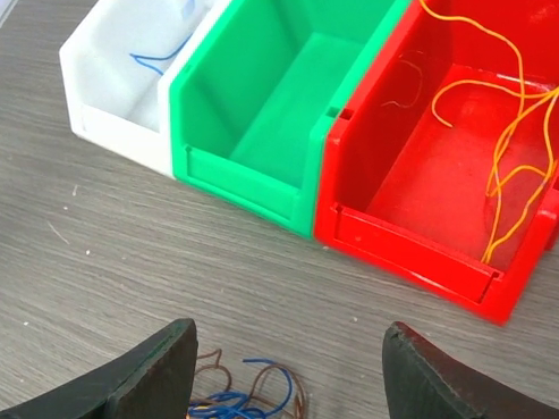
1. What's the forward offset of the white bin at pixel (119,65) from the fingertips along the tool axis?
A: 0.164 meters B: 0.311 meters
B: 0.311 meters
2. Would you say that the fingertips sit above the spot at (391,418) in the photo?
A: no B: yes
B: yes
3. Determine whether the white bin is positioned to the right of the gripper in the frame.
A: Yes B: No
B: No
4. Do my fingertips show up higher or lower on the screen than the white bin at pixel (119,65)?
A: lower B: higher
A: lower
